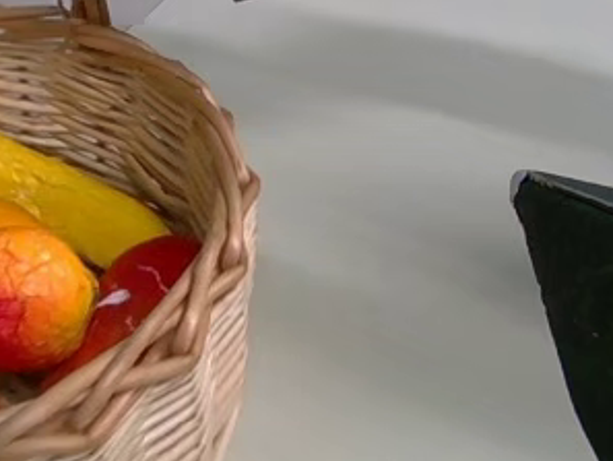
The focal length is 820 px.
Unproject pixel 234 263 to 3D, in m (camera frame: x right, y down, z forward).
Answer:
(-0.019, 0.008, 0.211)

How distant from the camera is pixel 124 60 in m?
0.28

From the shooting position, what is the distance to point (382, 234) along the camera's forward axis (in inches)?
14.15

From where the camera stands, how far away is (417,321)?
32.7 centimetres

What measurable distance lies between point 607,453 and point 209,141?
6.76 inches

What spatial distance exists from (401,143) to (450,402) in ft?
0.47

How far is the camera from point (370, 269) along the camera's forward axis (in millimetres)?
345

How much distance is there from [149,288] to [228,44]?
24.6 cm

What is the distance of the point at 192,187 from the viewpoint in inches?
10.40

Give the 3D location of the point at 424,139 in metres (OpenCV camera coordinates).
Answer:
(0.055, -0.045, 0.404)

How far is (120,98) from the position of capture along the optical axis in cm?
28.9

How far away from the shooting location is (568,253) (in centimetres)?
9.6

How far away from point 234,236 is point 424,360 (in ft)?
0.42

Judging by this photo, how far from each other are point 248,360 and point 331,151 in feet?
0.41

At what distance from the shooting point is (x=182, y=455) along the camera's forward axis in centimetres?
23.8

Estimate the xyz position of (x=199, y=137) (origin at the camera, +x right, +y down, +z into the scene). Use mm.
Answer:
(-34, -30, 255)

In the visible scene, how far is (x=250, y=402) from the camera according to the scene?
11.75 inches

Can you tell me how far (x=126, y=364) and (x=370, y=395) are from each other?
5.28 inches
